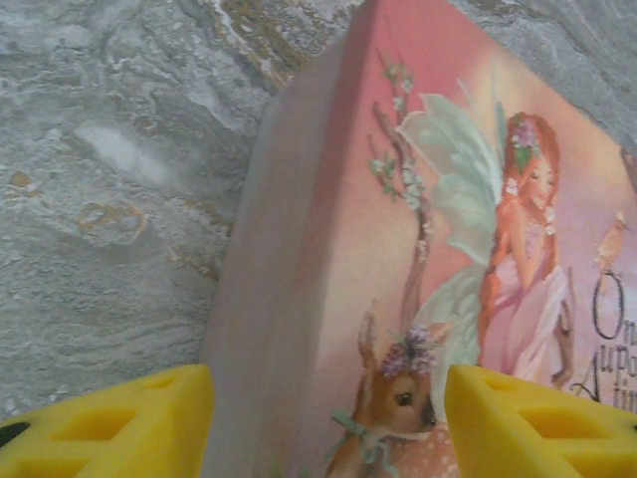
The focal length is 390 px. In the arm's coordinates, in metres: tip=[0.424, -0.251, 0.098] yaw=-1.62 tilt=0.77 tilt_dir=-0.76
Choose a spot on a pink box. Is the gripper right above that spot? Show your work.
Pink box: pixel (399, 249)
Going straight down, the gripper lands at: (328, 386)
Error right in the picture ≈ 0.015 m
Error up in the picture ≈ 0.033 m
Picture right, in the arm's axes = (cos(yaw), sin(yaw)) = (cos(-1.62), sin(-1.62)) = (-0.049, -0.999)
Picture up, in the arm's axes = (-sin(yaw), cos(yaw)) = (0.999, -0.049)
Move = error right × picture right + error up × picture up = 0.015 × (-0.049, -0.999) + 0.033 × (0.999, -0.049) = (0.032, -0.017) m
Goal = tip + move = (0.424, -0.251) + (0.032, -0.017) = (0.456, -0.268) m
Distance to move = √(0.032² + (-0.017)²) = 0.036 m
Lined up (within 0.02 m)? 0.036 ≥ 0.02, so no
